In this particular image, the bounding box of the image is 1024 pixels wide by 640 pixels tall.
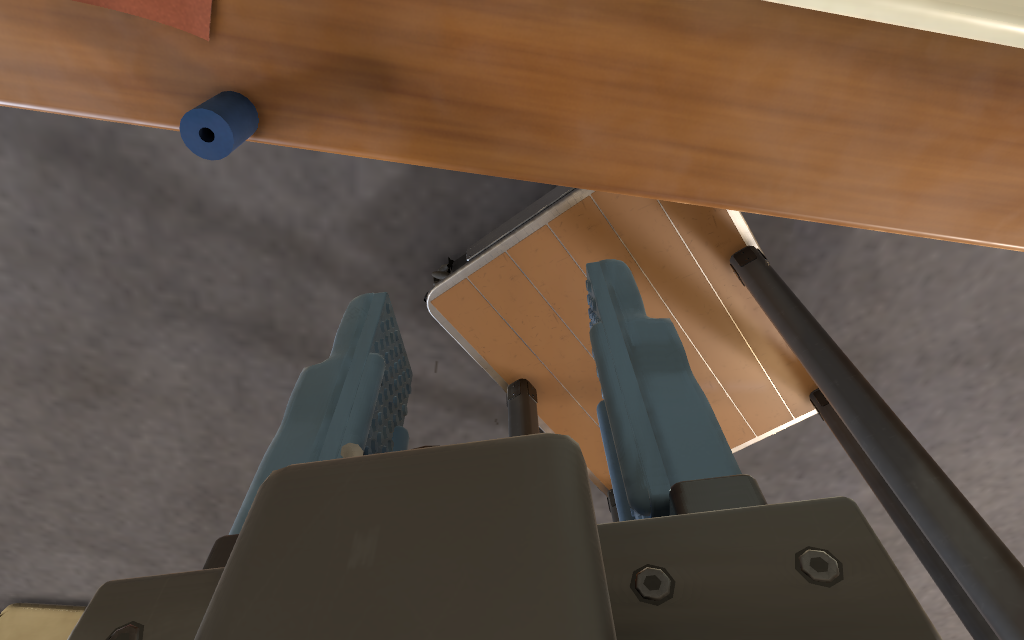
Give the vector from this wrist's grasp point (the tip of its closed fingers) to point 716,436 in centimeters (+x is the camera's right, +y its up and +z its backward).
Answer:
(3.7, -1.8, 6.4)

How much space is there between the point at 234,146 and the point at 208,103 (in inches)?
0.96

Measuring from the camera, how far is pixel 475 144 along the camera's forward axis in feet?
1.164

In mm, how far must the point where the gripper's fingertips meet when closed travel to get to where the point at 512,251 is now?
922

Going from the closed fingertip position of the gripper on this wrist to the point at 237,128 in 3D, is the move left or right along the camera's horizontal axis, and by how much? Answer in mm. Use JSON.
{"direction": "left", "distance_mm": 141}

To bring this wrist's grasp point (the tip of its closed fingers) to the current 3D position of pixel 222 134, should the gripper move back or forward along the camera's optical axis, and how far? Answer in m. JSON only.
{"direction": "forward", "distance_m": 0.150}

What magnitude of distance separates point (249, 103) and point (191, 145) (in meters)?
0.044

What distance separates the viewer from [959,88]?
345 millimetres

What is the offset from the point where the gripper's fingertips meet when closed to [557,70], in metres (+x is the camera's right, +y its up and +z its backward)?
(0.030, 0.141, -0.175)

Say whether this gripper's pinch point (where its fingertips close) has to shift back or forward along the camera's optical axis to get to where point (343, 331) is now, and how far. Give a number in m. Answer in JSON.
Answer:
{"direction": "back", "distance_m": 0.021}

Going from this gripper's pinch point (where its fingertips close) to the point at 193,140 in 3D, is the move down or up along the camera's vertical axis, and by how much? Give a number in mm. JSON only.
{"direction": "up", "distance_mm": 94}

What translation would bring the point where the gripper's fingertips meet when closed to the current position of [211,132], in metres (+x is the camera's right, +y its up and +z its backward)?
(-0.158, 0.102, -0.162)

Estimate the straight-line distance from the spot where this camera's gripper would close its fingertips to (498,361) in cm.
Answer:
105.3

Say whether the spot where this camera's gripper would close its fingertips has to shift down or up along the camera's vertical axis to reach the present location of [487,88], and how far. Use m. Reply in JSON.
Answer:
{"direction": "up", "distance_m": 0.132}

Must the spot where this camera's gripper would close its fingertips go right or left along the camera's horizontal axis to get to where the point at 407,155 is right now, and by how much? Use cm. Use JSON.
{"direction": "left", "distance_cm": 5.8}

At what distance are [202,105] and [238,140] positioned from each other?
23mm

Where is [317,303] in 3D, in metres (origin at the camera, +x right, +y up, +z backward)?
(-0.422, 0.036, -1.283)

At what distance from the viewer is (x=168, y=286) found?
1249 millimetres

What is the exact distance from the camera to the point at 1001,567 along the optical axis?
21.03 inches

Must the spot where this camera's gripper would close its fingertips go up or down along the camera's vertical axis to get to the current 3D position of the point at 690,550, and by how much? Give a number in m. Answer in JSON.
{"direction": "down", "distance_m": 0.026}
